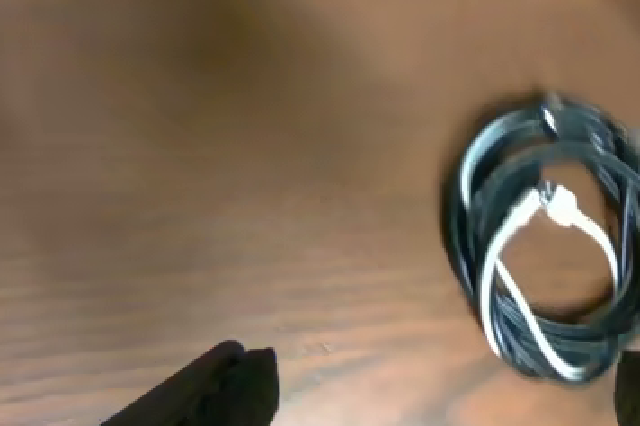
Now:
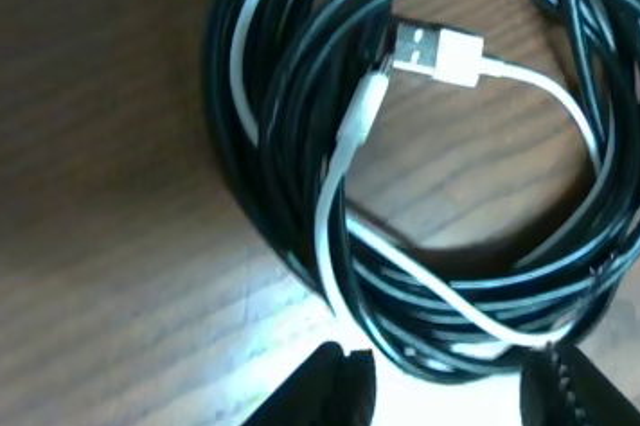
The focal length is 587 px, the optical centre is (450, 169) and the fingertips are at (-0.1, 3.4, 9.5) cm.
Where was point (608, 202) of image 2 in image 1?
[620, 307]
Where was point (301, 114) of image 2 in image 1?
[491, 201]
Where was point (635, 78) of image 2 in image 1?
out of view
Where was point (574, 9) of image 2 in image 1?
[627, 197]
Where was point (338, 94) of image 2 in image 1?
[510, 199]
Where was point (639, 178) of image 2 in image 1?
[639, 299]
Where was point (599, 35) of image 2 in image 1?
[634, 218]
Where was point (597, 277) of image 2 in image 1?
[609, 343]
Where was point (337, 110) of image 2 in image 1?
[507, 207]
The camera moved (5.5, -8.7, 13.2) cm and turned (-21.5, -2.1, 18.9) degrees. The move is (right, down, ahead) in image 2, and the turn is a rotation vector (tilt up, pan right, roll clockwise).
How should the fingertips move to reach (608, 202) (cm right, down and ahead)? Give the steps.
Match in image 1: (620, 307)
Lens distortion: small
Corrected for the turn = (620, 307) rotated by (21.5, 2.1, -18.9) degrees = (643, 21)
Parallax in y = 21 − 202 = -181 px
Pixels from centre = 21 − 169 = -148 px
Depth = (focal length × move down − pixels from centre × move ahead) ÷ parallax = (587 × (-8.7) − (-148) × 13.2) ÷ (-181) = (-5106.9 − (-1953.6)) ÷ (-181) = -3153.3 ÷ (-181) = 17.4 cm
Right of the camera = (x − centre x) × depth ÷ focal length = (608 − 450) × 17.4 ÷ 587 = 4.7 cm
Down from the camera = (y − centre y) × depth ÷ focal length = (202 − 169) × 17.4 ÷ 587 = 1.0 cm
From the fingertips = (right, down, depth) − fingertips = (4.7, 1.0, 17.4) − (-0.1, 3.4, 9.5) = (4.8, -2.4, 7.9) cm
Between the fingers? no
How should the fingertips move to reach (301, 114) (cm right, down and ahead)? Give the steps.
Match in image 1: (491, 201)
Lens distortion: small
Corrected for the turn = (491, 201) rotated by (21.5, 2.1, -18.9) degrees = (486, -42)
Parallax in x = 486 − 301 = 185 px
Pixels from centre = 486 − 450 = 36 px
Depth = (focal length × move right − pixels from centre × move ahead) ÷ parallax = (587 × 5.5 − 36 × 13.2) ÷ 185 = (3228.5 − 475.2) ÷ 185 = 2753.3 ÷ 185 = 14.9 cm
Right of the camera = (x − centre x) × depth ÷ focal length = (301 − 450) × 14.9 ÷ 587 = -3.8 cm
Down from the camera = (y − centre y) × depth ÷ focal length = (114 − 169) × 14.9 ÷ 587 = -1.4 cm
From the fingertips = (right, down, depth) − fingertips = (-3.8, -1.4, 14.9) − (-0.1, 3.4, 9.5) = (-3.7, -4.8, 5.4) cm
Between the fingers? no
